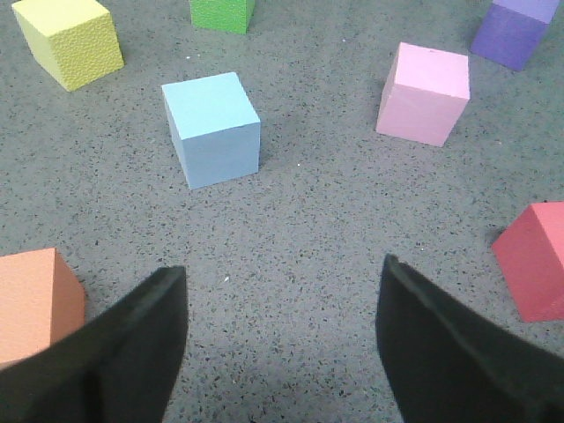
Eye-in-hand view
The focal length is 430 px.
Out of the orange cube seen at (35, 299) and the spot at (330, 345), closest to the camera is the orange cube seen at (35, 299).
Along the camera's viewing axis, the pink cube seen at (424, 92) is 360 mm out.
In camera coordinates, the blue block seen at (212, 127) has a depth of 312 mm.
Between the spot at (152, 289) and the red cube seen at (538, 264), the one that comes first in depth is the spot at (152, 289).
